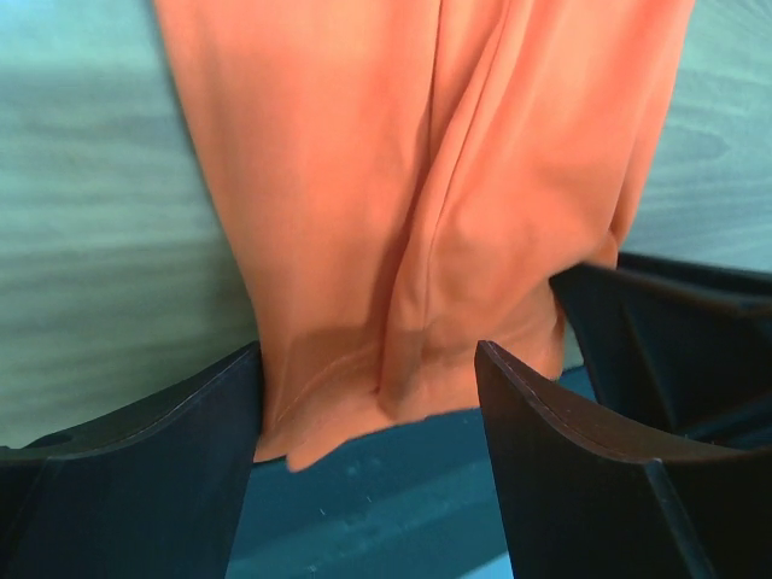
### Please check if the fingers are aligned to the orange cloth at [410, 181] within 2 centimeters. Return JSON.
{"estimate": false}

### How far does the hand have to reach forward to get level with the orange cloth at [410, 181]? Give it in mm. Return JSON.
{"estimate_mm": 39}

